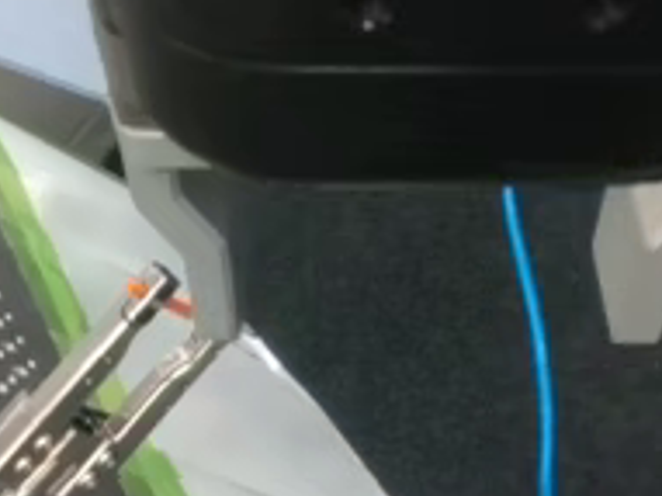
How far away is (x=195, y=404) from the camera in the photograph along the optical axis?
678 millimetres

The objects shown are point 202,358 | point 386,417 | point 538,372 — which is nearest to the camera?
point 202,358

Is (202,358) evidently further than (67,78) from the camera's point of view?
No

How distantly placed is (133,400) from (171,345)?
1.620 feet

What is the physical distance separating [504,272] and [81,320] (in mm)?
379

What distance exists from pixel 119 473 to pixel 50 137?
0.52 m

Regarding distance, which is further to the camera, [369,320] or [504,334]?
[369,320]

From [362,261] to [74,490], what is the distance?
69.6 cm

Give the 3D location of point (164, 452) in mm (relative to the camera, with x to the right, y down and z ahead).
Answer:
(-90, 111, 573)

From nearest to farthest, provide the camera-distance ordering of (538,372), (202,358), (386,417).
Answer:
(202,358), (538,372), (386,417)

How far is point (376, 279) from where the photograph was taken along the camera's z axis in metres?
0.94

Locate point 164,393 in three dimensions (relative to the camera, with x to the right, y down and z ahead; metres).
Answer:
(-0.040, 0.035, 0.254)

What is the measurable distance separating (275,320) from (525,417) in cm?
26.3

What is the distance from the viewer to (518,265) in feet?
2.85

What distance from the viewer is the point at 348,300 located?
94.4 centimetres

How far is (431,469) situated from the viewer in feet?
2.74

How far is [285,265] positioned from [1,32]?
1.041 ft

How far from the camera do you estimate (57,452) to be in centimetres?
24.7

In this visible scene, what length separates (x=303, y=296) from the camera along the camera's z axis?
3.164 feet

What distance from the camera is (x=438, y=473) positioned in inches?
32.67

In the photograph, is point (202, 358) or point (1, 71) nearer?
point (202, 358)

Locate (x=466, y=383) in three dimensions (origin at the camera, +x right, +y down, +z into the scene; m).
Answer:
(0.111, 0.111, 0.858)

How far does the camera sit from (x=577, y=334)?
0.83 m
